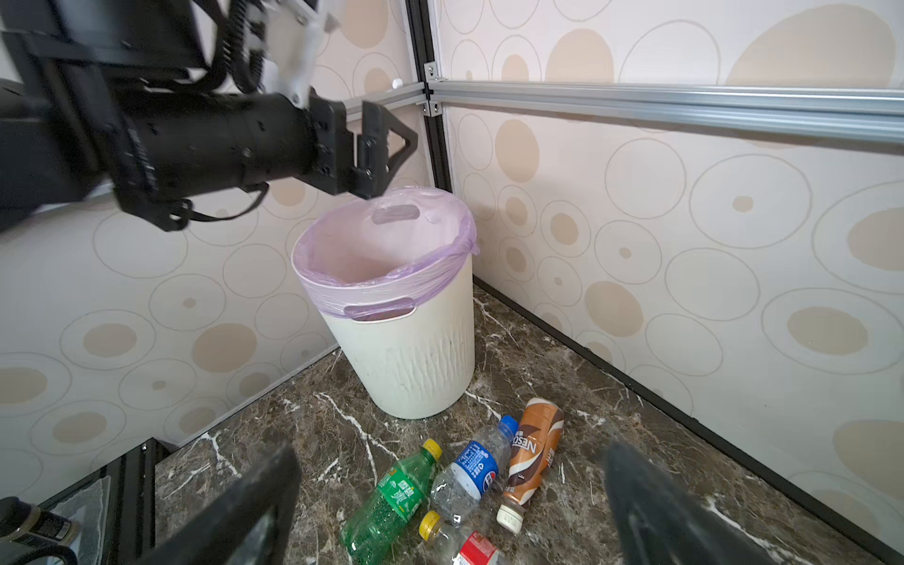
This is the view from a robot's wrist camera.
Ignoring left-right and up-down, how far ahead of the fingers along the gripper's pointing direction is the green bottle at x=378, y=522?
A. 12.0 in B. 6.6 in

B

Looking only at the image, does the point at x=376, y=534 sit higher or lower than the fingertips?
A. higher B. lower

B

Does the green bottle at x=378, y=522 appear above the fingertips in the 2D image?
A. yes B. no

B

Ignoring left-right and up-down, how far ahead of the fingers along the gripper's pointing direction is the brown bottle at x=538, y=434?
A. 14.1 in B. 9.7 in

B

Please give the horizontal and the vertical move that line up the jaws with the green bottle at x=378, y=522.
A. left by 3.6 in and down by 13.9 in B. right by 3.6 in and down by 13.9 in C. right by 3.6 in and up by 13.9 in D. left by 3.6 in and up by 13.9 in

A

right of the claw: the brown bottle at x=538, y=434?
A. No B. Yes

B

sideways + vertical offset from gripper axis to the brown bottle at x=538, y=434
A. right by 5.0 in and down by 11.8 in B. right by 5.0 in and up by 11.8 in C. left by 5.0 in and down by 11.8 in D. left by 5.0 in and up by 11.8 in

A

